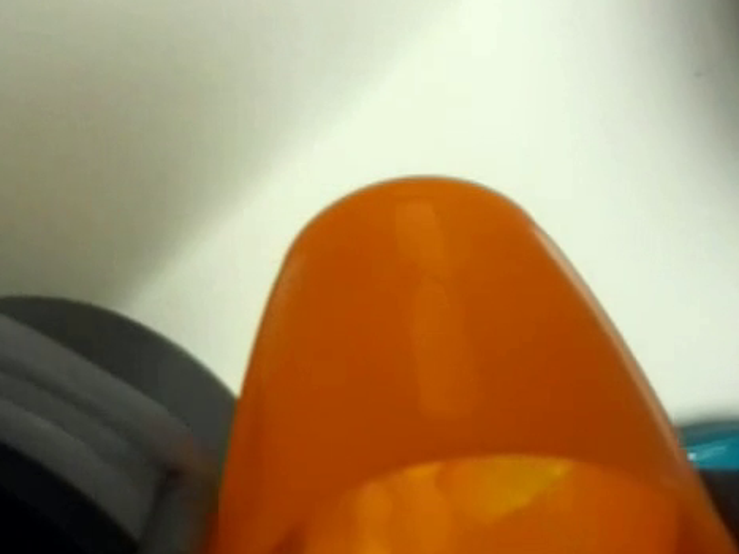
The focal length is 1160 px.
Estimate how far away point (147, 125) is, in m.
0.250
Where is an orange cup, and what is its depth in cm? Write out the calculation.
Pixel: (440, 344)
Edges: (231, 435), (728, 549)
Apparent span = sqrt((728 - 231)^2 + (549 - 435)^2) = 510 px
Physical span: about 6.4 cm
Depth = focal length * physical span / apparent span = 1160 * 6.4 / 510 = 14.6 cm
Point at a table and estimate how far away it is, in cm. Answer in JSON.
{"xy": [551, 79], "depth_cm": 27.6}
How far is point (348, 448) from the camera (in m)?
0.141
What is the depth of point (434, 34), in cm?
26.1
